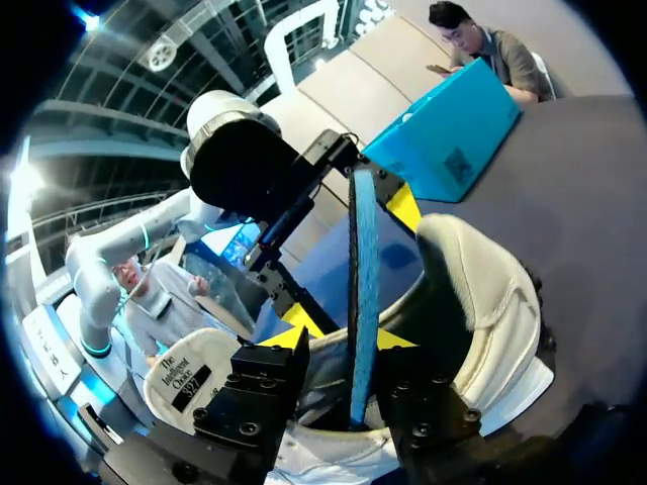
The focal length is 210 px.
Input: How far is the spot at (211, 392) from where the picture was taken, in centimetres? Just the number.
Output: 8.6
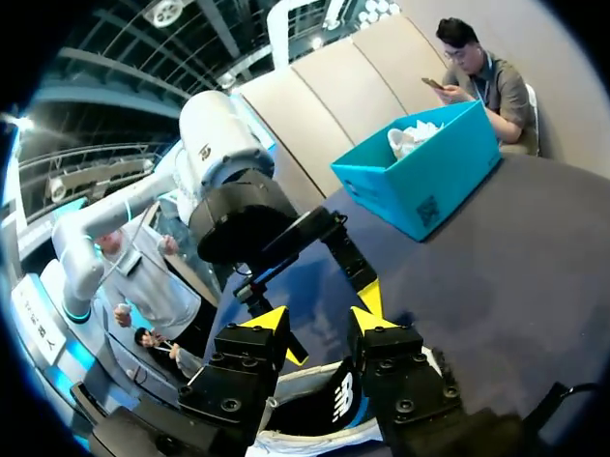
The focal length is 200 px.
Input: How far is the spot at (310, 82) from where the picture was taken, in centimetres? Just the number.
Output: 175.8
